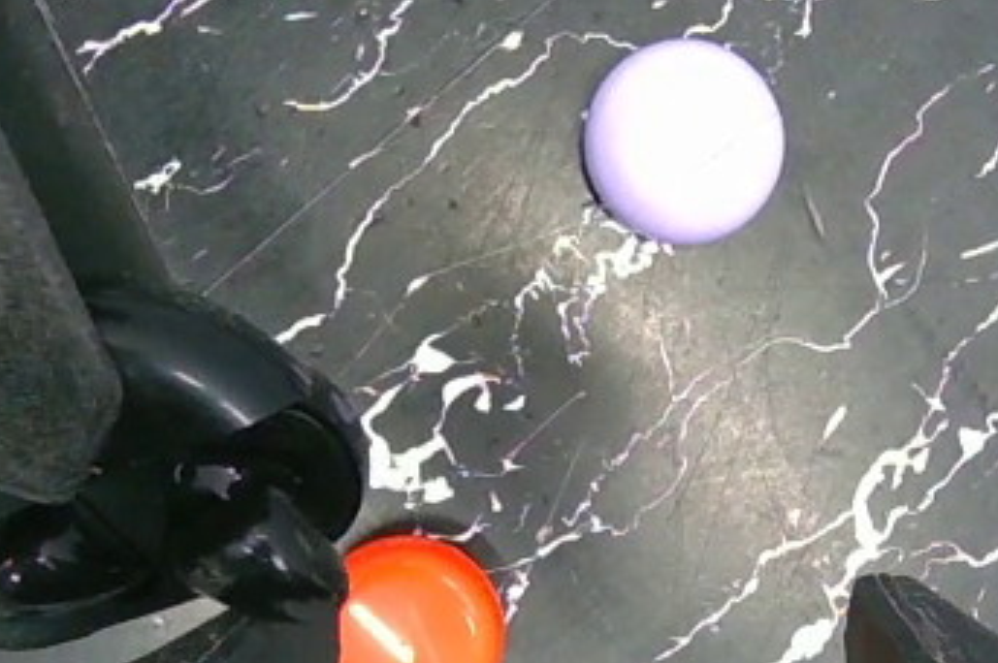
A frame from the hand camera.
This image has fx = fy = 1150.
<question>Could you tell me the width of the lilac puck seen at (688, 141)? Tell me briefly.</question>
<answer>About 1.9 inches, judging by the image.</answer>
